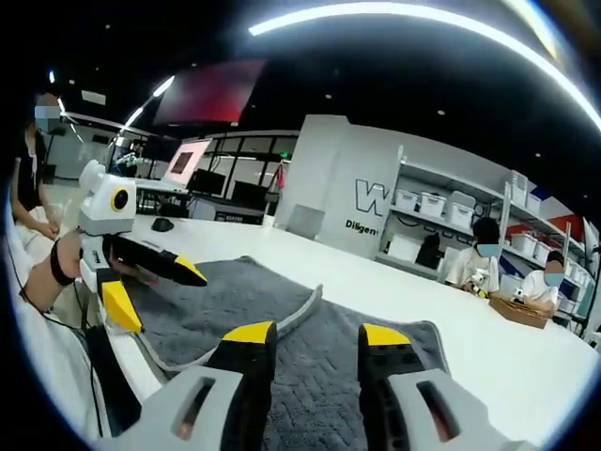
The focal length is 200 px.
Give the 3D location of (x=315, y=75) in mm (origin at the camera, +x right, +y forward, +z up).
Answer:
(47, 2018, 2117)

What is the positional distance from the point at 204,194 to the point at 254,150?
1.91m

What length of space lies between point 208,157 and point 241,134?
119.7 centimetres

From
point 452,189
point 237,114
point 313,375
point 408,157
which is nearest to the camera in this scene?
point 313,375

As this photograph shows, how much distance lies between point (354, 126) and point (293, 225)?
191.0 cm

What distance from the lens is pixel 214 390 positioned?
42 millimetres

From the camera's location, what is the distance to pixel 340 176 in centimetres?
292.5

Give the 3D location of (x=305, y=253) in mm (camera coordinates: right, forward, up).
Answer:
(-24, 832, -79)

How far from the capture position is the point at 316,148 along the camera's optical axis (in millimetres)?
2863

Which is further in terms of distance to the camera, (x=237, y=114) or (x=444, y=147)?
(x=444, y=147)

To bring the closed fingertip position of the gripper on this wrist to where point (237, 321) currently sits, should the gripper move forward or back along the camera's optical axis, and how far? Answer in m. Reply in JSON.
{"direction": "forward", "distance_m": 0.099}

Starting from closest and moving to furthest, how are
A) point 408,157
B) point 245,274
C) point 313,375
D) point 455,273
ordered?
point 313,375
point 245,274
point 455,273
point 408,157

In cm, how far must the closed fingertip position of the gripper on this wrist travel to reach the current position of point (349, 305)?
30.5

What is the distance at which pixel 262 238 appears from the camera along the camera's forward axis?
0.88 m

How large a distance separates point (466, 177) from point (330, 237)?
2.36m

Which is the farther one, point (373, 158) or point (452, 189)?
point (373, 158)

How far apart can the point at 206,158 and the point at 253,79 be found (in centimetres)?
519.7

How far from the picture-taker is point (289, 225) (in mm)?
2805

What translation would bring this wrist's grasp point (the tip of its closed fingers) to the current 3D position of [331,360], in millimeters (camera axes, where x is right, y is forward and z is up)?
(13, 82, -101)

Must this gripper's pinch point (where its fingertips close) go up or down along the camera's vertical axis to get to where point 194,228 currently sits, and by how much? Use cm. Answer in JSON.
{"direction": "up", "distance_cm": 7.7}

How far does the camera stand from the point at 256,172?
4164 mm

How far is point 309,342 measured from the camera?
9.38 inches

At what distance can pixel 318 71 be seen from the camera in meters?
1.93

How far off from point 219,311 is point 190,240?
378 mm

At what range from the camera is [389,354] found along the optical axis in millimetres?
68

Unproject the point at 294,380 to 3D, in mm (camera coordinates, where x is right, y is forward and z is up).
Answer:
(-17, 162, -148)

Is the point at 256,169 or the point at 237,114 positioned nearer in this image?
the point at 237,114
